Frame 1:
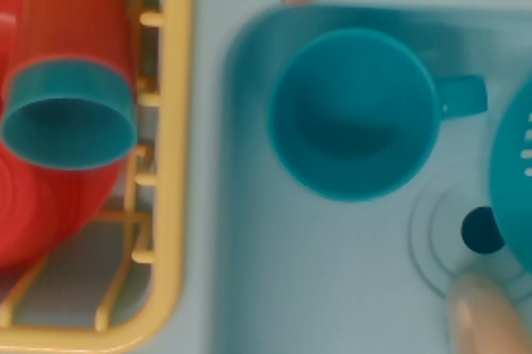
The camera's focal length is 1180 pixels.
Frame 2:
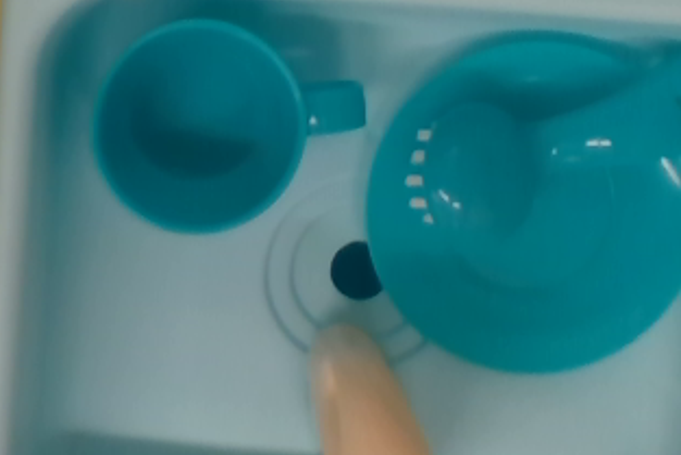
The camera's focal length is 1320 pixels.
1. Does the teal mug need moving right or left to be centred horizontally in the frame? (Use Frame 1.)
left
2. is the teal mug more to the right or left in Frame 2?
left
